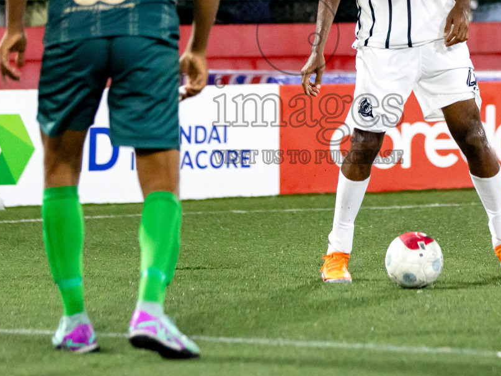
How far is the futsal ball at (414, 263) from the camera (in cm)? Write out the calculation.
Endpoints: (385, 259), (442, 259)
Physical size ≈ 25.9 cm
Size in pixels = 442 − 385 = 57 px
Focal length ≈ 2270 px
Depth = focal length × physical size ÷ size in pixels = 2270 × 25.9 ÷ 57 = 1031.5 cm
